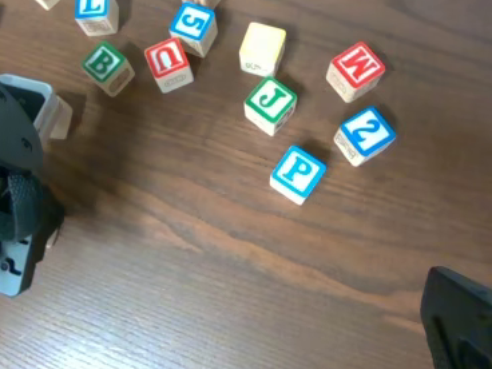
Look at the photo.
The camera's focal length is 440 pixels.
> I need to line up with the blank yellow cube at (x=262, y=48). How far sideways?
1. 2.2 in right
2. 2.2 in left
1
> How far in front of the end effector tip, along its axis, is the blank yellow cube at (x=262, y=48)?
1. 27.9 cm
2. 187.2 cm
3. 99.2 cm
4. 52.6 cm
1
